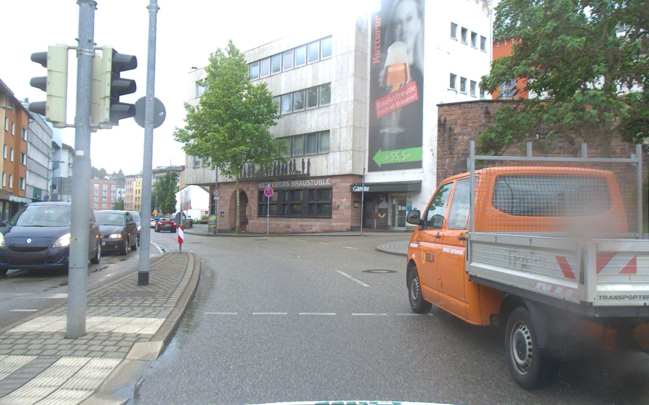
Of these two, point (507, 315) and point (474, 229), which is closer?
point (507, 315)

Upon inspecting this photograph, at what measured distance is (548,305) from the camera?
408 centimetres

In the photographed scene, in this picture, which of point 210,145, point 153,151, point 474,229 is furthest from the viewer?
point 210,145

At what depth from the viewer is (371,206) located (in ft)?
126

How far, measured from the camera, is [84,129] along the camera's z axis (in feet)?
19.9

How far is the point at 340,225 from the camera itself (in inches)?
1518

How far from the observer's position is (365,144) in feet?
126

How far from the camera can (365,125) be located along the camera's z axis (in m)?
38.4

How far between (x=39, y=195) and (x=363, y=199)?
205 feet

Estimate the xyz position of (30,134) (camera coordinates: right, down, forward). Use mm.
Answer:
(-37802, -7811, 68857)

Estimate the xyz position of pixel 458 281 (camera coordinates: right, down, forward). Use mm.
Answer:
(1484, 908, 6276)

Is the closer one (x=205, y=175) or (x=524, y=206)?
(x=524, y=206)

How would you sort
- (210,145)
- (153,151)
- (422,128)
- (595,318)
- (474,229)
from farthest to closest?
(210,145) > (422,128) > (153,151) > (474,229) > (595,318)

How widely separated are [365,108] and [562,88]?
18.9 meters

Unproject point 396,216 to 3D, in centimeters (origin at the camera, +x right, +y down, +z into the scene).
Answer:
(478, 115, 3902)

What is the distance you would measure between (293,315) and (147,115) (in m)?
4.70

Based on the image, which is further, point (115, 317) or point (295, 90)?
point (295, 90)

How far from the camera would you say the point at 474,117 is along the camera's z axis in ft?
106

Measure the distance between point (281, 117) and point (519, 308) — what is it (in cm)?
3684

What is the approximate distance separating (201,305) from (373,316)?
2867 millimetres

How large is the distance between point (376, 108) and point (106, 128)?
32.8 metres

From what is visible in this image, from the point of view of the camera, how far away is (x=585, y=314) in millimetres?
3137

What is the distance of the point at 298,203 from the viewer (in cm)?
4241
